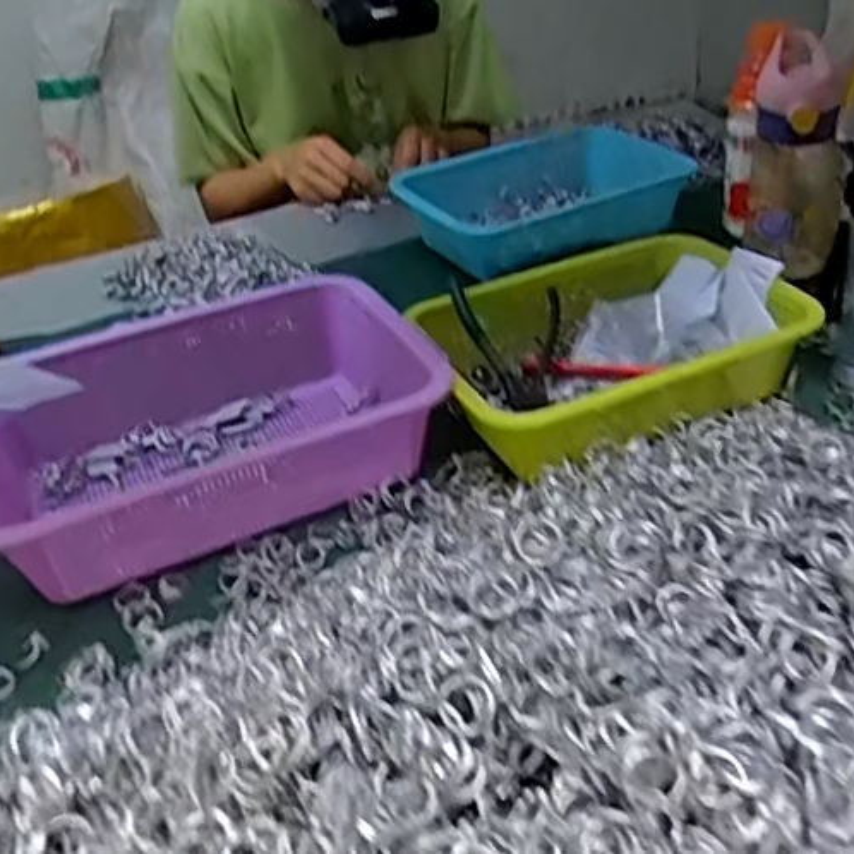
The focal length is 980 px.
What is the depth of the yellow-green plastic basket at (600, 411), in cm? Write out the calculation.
Edges: (460, 409), (806, 293)
Actual size: about 27.2 cm
Size in pixels = sqrt((806 - 460)^2 + (409 - 293)^2) = 365 px
Distance = focal length * actual size / size in pixels = 980 * 27.2 / 365 = 73.0 cm
